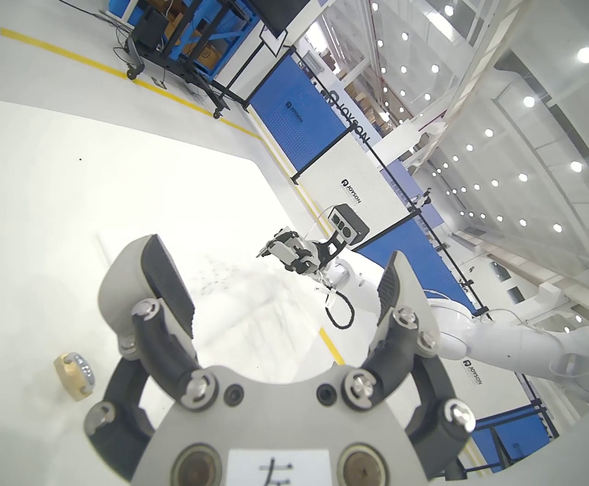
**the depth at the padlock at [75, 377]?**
About 0.18 meters.

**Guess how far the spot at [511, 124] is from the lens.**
About 3.83 meters.

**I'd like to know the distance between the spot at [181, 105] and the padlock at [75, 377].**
About 2.46 meters.

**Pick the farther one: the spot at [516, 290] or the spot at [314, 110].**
The spot at [516, 290].

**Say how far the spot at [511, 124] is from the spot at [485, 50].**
About 1.61 meters.

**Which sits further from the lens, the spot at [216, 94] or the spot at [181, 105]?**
The spot at [216, 94].

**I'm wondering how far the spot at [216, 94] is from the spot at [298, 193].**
About 1.68 meters.

